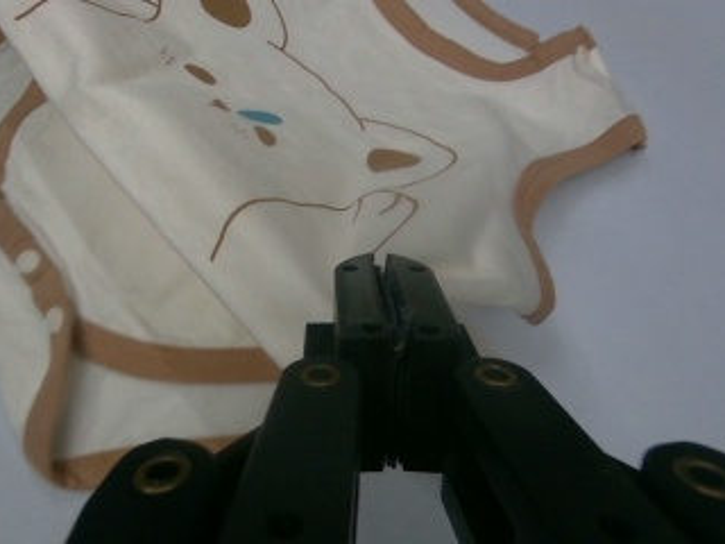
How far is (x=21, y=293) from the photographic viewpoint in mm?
166

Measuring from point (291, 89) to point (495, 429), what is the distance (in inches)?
7.29

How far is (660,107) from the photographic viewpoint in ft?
0.788

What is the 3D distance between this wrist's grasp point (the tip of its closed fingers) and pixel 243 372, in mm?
73

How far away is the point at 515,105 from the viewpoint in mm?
227

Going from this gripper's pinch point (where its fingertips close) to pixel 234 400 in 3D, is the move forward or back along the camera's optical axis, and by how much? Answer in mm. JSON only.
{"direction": "forward", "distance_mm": 49}

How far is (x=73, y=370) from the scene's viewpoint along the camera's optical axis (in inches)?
6.22

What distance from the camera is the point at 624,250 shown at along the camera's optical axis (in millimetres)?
205

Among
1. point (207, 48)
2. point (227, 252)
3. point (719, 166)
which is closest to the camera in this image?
point (227, 252)

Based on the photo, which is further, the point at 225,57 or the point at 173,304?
the point at 225,57

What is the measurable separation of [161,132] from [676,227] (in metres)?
0.205

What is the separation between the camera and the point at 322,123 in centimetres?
20.4

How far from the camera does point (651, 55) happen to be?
25.5 centimetres

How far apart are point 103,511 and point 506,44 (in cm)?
25.8

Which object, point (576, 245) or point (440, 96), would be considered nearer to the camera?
point (576, 245)

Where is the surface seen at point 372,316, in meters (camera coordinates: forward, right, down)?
(0.085, 0.002, 0.008)

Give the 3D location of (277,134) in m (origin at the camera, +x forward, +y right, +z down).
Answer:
(0.192, -0.034, -0.054)

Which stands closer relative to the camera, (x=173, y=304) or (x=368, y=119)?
(x=173, y=304)

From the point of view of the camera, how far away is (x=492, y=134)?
21.5 cm

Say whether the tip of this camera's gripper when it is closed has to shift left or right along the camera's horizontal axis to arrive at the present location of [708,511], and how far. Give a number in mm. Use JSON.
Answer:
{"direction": "right", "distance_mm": 34}

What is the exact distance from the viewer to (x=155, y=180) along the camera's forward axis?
142 mm

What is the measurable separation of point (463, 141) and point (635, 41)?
0.123 meters

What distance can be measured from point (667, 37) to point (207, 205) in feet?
0.839

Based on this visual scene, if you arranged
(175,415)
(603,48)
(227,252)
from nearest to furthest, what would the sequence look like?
(227,252) < (175,415) < (603,48)

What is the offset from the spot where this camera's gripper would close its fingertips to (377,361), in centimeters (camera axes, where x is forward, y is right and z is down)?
(-3.3, 0.1, 0.8)

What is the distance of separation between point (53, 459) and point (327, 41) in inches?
7.96

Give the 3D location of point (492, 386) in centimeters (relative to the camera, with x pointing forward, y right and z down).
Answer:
(7.1, 1.8, 1.6)
